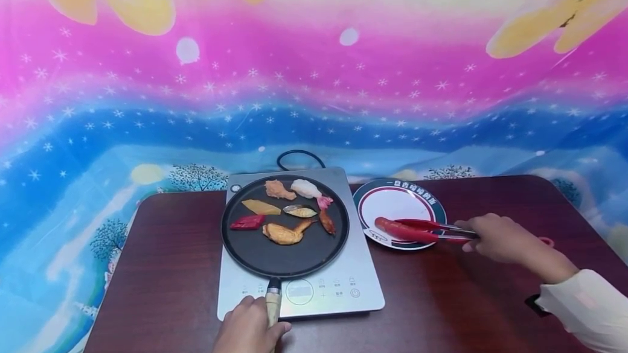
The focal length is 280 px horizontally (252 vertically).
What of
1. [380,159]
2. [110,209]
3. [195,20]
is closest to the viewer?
[195,20]

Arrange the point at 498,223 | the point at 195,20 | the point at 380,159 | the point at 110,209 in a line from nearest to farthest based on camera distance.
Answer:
the point at 195,20
the point at 498,223
the point at 110,209
the point at 380,159

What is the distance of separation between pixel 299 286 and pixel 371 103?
1.240 ft

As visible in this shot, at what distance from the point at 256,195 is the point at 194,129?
197 millimetres

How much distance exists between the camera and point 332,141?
632 mm

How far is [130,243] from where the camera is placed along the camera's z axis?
22.44 inches

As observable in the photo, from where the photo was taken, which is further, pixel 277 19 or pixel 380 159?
pixel 380 159

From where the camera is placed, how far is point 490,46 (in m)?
0.42

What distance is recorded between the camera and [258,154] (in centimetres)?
62.7

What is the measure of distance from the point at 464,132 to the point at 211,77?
51.1cm

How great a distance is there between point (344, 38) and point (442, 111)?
23.4 cm

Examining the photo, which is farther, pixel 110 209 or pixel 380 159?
pixel 380 159

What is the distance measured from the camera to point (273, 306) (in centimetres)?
43.3

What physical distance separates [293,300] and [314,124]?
370 millimetres

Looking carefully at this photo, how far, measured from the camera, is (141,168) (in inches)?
23.93

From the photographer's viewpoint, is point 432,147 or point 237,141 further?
point 432,147

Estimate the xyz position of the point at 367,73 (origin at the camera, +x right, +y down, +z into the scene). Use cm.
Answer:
(8.4, -18.3, 46.6)

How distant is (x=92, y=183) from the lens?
50.0 cm

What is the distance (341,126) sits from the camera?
0.58 m

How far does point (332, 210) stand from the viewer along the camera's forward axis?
59.1 cm

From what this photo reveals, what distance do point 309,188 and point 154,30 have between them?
395 millimetres

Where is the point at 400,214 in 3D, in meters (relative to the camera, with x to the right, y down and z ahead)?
(0.190, 0.095, 0.657)

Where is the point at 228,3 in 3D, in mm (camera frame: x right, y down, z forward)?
(-125, -280, 401)
